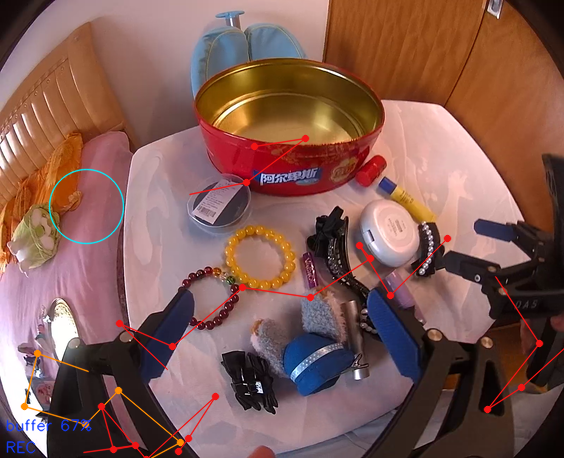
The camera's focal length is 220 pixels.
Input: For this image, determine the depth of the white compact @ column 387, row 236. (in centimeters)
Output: That's 21.7 cm.
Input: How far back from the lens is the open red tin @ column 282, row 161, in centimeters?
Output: Maybe 21.6 cm.
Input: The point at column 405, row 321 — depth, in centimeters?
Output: Depth: 7.5 cm.
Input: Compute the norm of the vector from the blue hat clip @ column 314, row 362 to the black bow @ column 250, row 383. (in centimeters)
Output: That's roughly 6.5 cm.
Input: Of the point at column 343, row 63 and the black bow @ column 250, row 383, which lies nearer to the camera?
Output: I'd say the black bow @ column 250, row 383.
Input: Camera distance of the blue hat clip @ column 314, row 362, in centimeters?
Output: The camera is 14.7 cm from the blue hat clip @ column 314, row 362.
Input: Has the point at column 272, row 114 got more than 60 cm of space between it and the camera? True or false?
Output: false
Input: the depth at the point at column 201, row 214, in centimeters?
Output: Close to 23.4 cm.
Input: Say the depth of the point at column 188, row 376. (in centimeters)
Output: 17.8 cm from the camera.
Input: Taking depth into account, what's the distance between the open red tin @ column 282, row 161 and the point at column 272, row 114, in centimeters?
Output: Somewhere around 19.3 cm.
